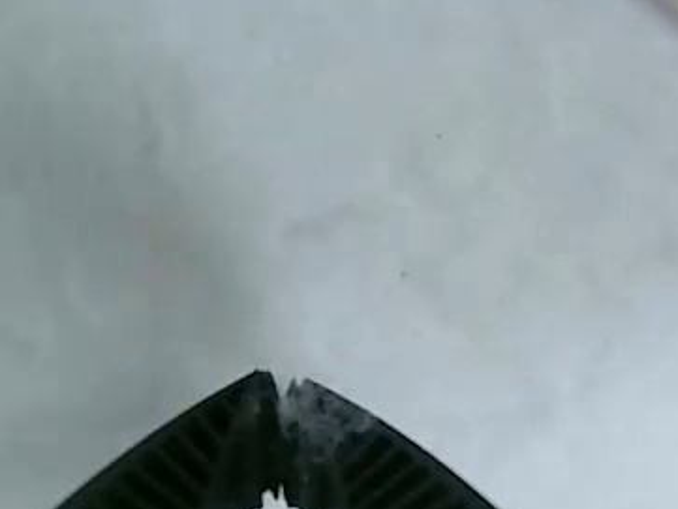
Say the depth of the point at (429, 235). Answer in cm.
Around 15.2 cm.
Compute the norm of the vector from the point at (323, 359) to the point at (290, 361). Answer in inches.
It comes to 0.2 in.
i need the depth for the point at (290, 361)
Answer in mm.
It's roughly 144 mm from the lens.
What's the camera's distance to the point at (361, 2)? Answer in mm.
Maybe 151 mm.
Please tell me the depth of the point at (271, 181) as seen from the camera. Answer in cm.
The depth is 14.6 cm.
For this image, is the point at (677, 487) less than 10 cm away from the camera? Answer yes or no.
No
